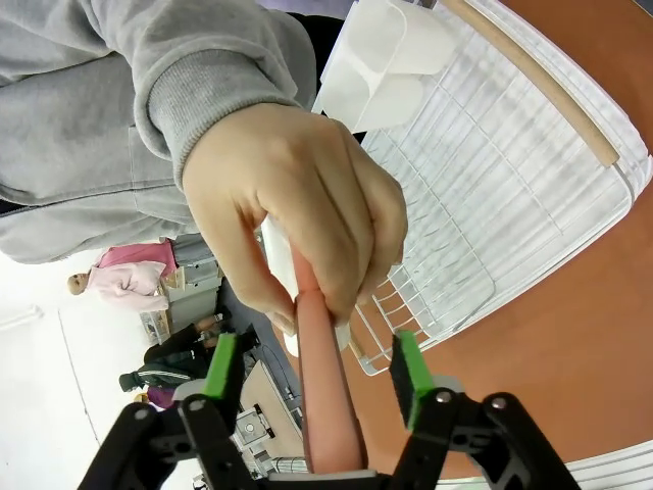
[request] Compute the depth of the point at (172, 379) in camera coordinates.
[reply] 3.60 metres
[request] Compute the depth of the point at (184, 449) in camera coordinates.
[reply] 0.10 metres
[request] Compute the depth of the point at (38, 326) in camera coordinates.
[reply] 4.35 metres
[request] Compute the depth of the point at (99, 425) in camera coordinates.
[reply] 4.10 metres
